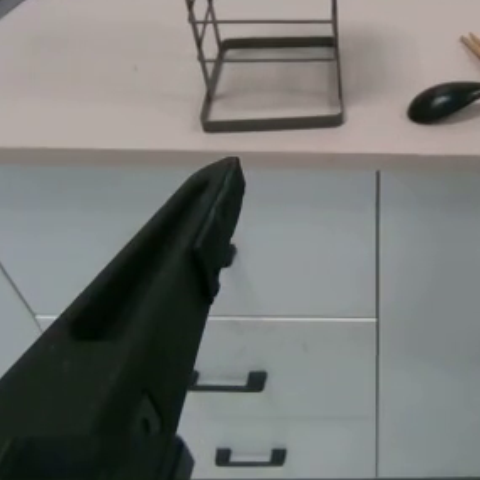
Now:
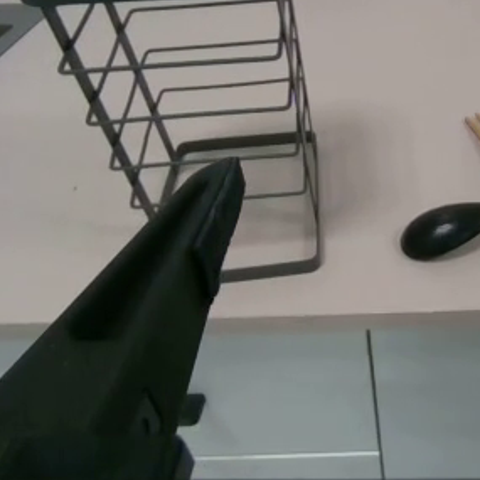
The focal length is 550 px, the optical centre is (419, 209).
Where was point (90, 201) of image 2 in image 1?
[149, 76]
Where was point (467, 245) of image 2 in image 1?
[459, 113]
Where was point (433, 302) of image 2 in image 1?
[432, 149]
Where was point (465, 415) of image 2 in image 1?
[452, 277]
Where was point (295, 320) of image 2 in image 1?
[323, 157]
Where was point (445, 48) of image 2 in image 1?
out of view
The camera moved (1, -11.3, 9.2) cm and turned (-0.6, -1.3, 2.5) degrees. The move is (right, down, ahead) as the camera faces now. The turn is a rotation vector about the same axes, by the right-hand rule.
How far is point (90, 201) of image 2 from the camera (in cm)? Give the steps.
Match in image 1: (149, 76)
Lens distortion: small
Corrected for the turn = (149, 76) rotated by (0.6, 1.3, -2.5) degrees = (158, 83)
Shift in y = 83 − 201 = -118 px
Pixels from centre = 83 − 209 = -126 px
Depth = (focal length × move down − pixels from centre × move ahead) / shift = (550 × (-11.3) − (-126) × 9.2) / (-118) = (-6215 − (-1159.2)) / (-118) = -5055.8 / (-118) = 42.8 cm
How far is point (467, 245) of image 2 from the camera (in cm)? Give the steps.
Match in image 1: (459, 113)
Lens distortion: small
Corrected for the turn = (459, 113) rotated by (0.6, 1.3, -2.5) degrees = (467, 105)
Shift in y = 105 − 245 = -140 px
Pixels from centre = 105 − 209 = -104 px
Depth = (focal length × move down − pixels from centre × move ahead) / shift = (550 × (-11.3) − (-104) × 9.2) / (-140) = (-6215 − (-956.8)) / (-140) = -5258.2 / (-140) = 37.6 cm
